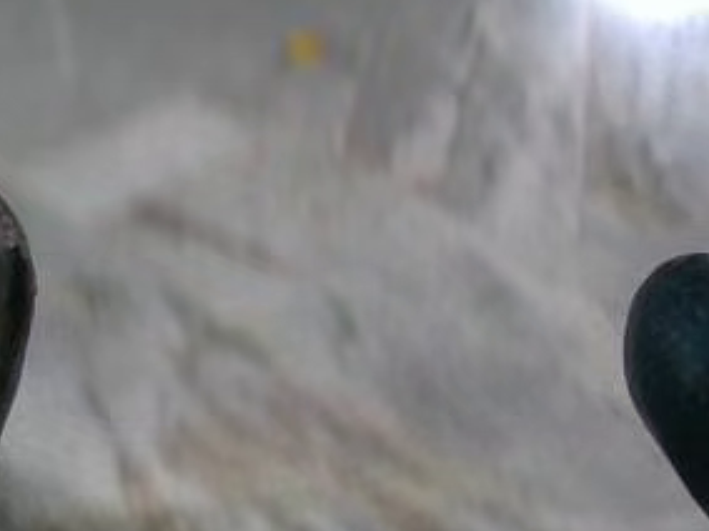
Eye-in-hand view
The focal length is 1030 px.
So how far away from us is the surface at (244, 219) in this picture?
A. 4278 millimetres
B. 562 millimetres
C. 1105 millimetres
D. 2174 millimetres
C
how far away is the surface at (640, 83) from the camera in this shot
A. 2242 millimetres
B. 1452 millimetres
B
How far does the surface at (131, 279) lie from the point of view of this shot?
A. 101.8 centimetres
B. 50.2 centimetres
A
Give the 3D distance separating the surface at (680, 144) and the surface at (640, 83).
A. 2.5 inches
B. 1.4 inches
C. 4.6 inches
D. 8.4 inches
C
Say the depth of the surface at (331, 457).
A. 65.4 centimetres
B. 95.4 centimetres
B
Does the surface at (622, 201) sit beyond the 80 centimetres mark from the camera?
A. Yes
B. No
A
